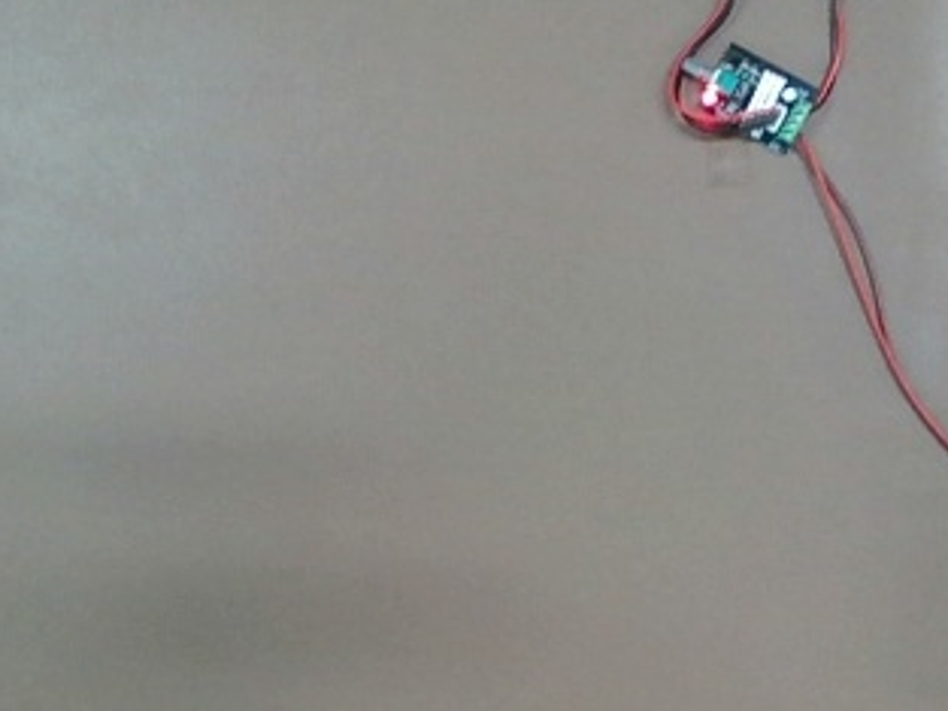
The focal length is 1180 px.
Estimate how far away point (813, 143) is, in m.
0.569
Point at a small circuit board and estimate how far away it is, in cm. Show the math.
Location: (755, 89)
Edge pixels: (713, 72), (800, 122)
Size in pixels = √((800 - 713)² + (122 - 72)²) = 100 px
Physical size ≈ 4.8 cm
Distance = focal length · physical size / size in pixels = 1180 · 4.8 / 100 = 56.6 cm
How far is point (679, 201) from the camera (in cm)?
57.5
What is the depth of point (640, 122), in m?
0.571
